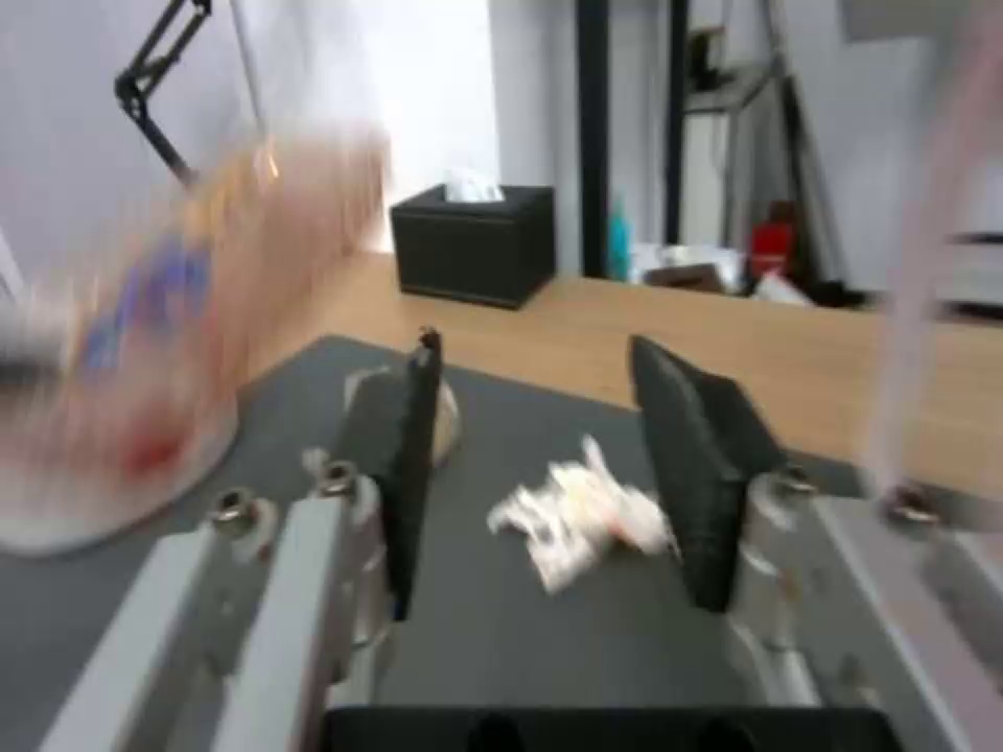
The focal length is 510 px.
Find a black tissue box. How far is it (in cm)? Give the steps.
Position in the image: (461, 252)
Opposite edges: (394, 245), (554, 248)
Span in pixels = sqrt((554 - 394)^2 + (248 - 245)^2) = 160 px
Real span: about 22.6 cm
Distance from the camera = focal length * real span / span in pixels = 510 * 22.6 / 160 = 72.0 cm
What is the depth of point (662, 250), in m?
1.185
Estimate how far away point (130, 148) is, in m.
1.080
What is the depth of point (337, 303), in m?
0.747
